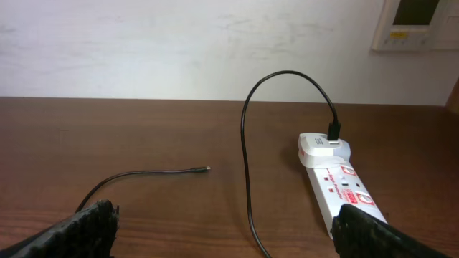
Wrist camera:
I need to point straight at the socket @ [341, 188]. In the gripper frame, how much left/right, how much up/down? Right 0.15 m; down 0.13 m.
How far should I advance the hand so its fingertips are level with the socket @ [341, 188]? 0.18 m.
